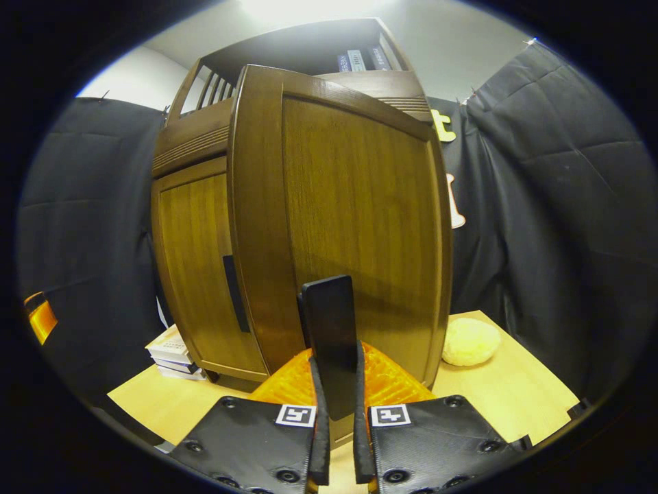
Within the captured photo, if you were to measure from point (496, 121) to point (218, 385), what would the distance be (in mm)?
1698

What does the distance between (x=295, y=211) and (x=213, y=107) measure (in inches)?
16.19

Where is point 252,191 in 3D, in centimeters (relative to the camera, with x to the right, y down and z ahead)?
(-5.1, -4.2, 13.6)

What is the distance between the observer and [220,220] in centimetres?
34.6

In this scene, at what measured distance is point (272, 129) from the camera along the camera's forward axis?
13.9 centimetres

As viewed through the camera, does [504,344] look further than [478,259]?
No

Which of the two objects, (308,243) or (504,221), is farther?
(504,221)

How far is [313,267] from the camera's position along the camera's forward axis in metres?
0.166

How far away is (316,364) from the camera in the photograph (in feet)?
0.359

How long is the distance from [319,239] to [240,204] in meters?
0.068

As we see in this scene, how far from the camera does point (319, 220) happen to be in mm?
170

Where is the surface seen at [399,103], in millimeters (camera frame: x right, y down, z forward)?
(110, -266, 271)

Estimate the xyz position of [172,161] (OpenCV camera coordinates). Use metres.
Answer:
(-0.334, -0.205, 0.345)

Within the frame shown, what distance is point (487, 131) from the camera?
0.820 meters

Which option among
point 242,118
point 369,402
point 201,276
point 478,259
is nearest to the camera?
point 369,402

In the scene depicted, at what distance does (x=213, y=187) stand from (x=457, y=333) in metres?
0.708

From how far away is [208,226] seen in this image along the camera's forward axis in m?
0.350

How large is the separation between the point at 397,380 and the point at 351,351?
50 millimetres

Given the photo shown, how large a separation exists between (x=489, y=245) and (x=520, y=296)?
0.367 m

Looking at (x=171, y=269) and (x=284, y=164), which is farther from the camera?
(x=171, y=269)

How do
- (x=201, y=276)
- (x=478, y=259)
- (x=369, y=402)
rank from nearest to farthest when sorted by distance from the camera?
(x=369, y=402)
(x=201, y=276)
(x=478, y=259)

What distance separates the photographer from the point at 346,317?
0.131 m

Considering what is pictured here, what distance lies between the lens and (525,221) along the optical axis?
68.5cm
